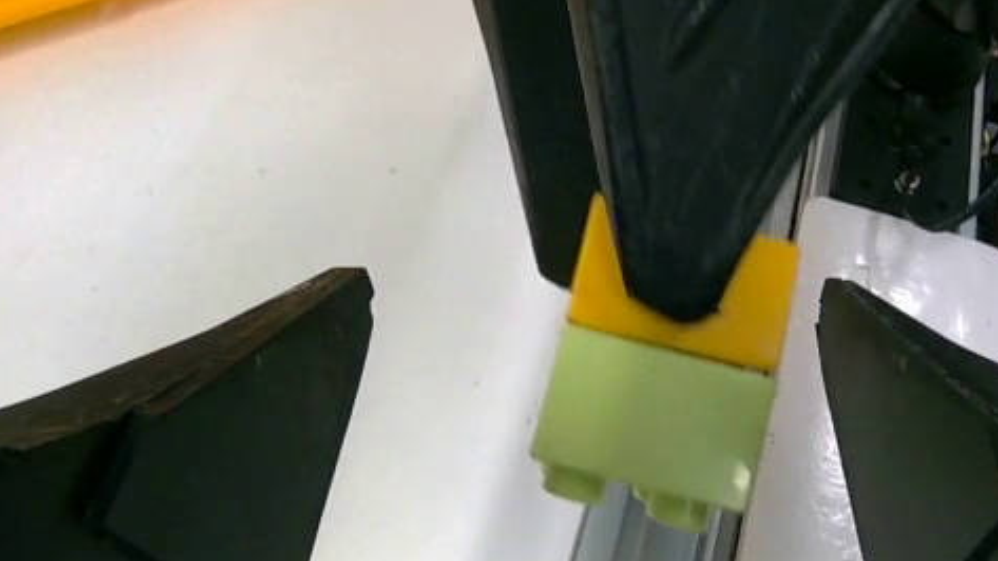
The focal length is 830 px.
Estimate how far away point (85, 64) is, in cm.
42.1
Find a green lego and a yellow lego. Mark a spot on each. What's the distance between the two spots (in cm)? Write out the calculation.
Green lego: at (653, 418), depth ≈ 11.6 cm
Yellow lego: at (745, 332), depth ≈ 11.8 cm
Difference in the image plane ≈ 1.8 cm
Depth difference = 11.8 − 11.6 = 0.2 cm
Distance = √(difference in the image plane² + depth difference²) = √(1.8² + 0.2²) = 1.8 cm
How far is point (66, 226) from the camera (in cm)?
38.0
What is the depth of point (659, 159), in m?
0.11
